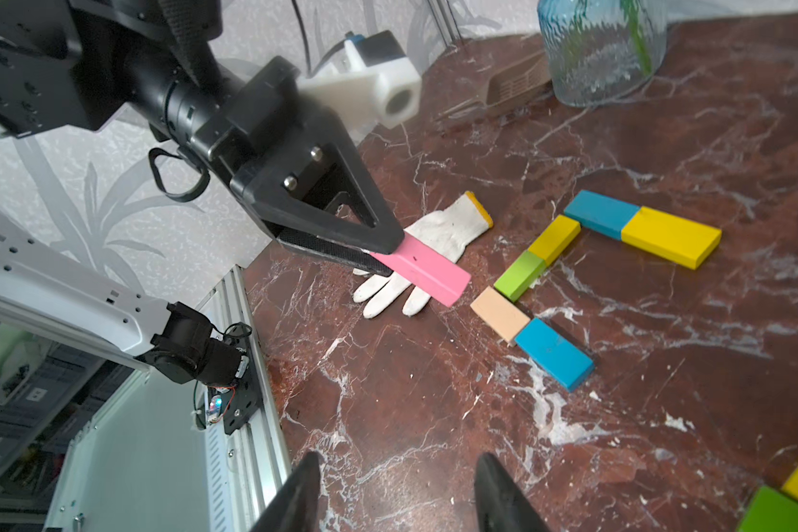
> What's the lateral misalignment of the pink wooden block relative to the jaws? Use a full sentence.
Lining my fingers up with the pink wooden block takes a sideways move of 0.010 m right.
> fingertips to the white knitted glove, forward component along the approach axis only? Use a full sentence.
Projected onto the approach axis, the distance from the fingertips to the white knitted glove comes to 0.355 m.
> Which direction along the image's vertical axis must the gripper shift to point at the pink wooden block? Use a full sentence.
As shown by the wrist cam, the gripper reaches the pink wooden block in aim by moving up.
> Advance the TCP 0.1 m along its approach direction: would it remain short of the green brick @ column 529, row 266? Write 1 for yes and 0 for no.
1
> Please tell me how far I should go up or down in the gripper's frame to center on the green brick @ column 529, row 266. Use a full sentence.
The gripper's vertical error to the green brick @ column 529, row 266, expressed in its own frame, is 0.049 m down.
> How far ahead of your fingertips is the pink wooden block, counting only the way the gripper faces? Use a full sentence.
The gripper's remaining advance to be level with the pink wooden block is 0.103 m.
